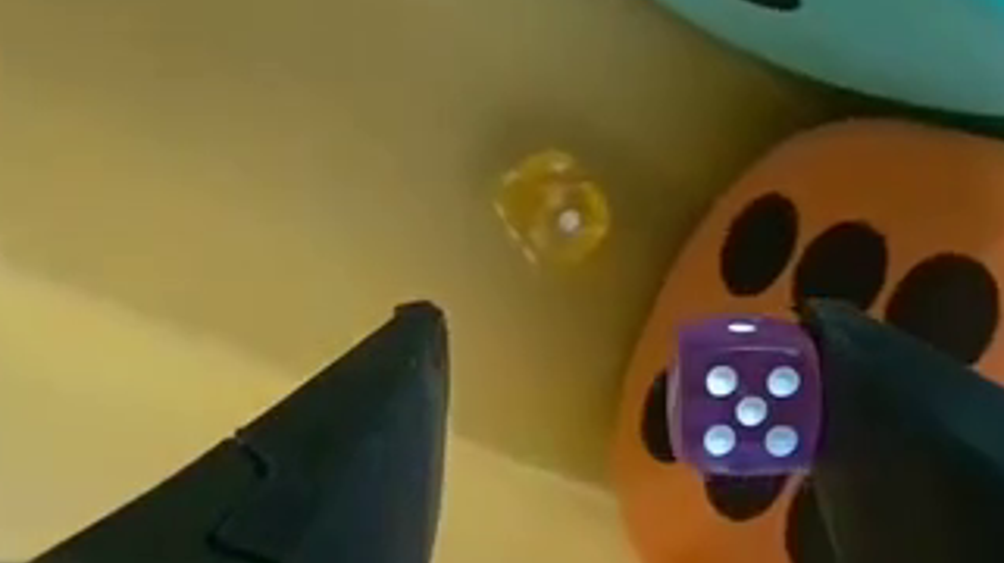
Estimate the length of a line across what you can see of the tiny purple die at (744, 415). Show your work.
Actual size ≈ 1.5 cm
Endpoints: (744, 317), (744, 473)
Size in pixels = 473 - 317 = 156 px
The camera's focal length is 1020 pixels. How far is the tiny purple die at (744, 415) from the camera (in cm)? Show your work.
Distance from the camera = focal length × actual size / size in pixels = 1020 × 1.5 / 156 = 9.8 cm
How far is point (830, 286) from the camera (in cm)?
14.6
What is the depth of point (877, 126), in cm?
15.5
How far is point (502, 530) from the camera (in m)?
0.181
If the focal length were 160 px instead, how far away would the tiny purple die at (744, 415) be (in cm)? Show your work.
Distance from the camera = focal length × actual size / size in pixels = 160 × 1.5 / 156 = 1.5 cm
